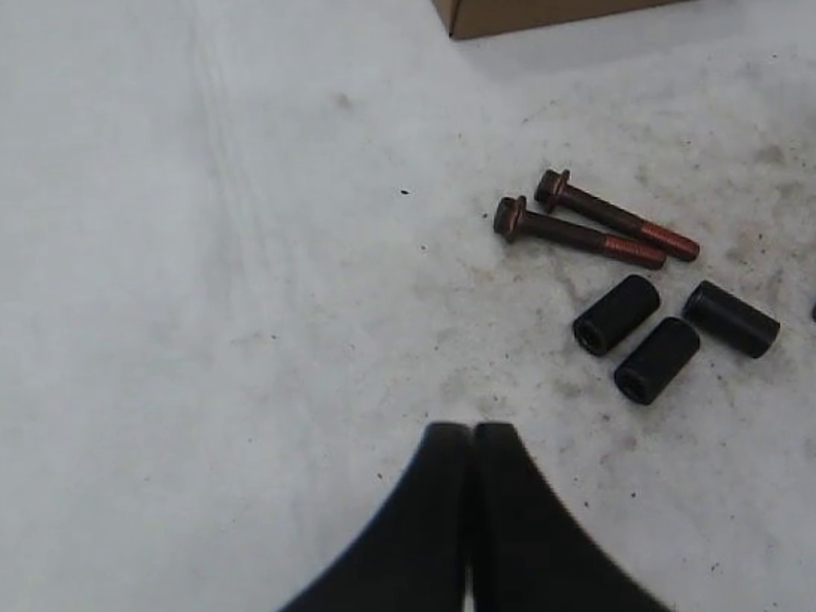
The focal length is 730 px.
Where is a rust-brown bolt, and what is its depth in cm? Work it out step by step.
Position in the image: (515, 221)
Edges: (497, 212), (631, 264)
Size in pixels = √((631 − 497)² + (264 − 212)²) = 144 px
Physical size ≈ 6.2 cm
Distance from the camera = focal length × physical size ÷ size in pixels = 730 × 6.2 ÷ 144 = 31.4 cm
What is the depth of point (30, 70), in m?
0.315
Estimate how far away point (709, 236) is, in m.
0.328
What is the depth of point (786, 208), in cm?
34.3
